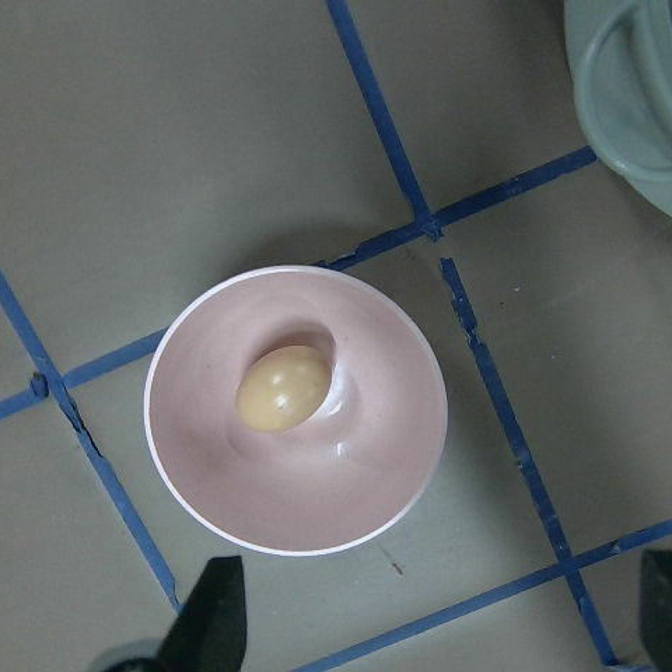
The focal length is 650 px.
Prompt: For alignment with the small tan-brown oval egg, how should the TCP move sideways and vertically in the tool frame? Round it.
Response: 7 centimetres left and 1 centimetre up

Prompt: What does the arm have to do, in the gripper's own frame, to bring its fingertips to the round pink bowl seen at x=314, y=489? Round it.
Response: 6 centimetres left / 6 centimetres down / 21 centimetres forward

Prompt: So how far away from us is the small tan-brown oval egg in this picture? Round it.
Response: approx. 35 centimetres

